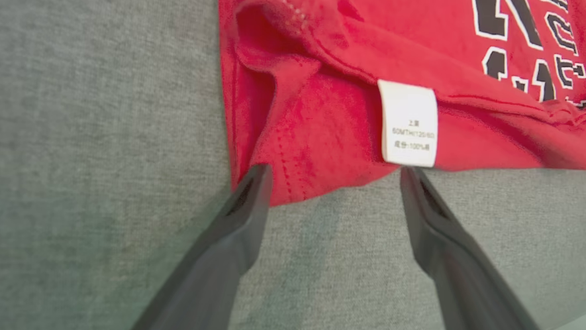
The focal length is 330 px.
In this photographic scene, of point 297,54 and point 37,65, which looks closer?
point 37,65

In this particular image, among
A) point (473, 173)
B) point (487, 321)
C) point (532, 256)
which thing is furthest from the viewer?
point (532, 256)

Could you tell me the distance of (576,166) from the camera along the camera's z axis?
19.7 cm

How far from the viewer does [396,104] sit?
0.120 m

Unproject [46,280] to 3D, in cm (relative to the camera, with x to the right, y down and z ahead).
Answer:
(-6.5, 3.1, 9.0)

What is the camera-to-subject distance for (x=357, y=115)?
127mm

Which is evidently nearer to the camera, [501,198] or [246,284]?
[246,284]

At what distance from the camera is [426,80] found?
13.6cm

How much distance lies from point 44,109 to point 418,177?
0.105m

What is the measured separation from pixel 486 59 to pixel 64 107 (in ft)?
0.633

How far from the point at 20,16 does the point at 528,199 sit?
0.839 feet

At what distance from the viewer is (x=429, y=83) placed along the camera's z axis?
13.7 centimetres

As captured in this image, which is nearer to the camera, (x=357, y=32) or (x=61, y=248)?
(x=61, y=248)

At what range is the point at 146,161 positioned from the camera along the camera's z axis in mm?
99

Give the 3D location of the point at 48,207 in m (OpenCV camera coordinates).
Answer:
(-0.064, 0.011, 0.090)

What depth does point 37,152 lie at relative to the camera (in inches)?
3.47

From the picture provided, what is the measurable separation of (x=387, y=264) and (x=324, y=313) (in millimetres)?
35

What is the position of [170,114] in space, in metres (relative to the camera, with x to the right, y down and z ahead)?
(-0.037, -0.015, 0.102)

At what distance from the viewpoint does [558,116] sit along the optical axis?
0.605ft

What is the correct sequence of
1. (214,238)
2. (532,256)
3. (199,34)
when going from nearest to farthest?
1. (214,238)
2. (199,34)
3. (532,256)

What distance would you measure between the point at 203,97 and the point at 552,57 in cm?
23.8

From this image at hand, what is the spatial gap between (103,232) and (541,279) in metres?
0.265

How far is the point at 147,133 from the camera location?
0.099 meters
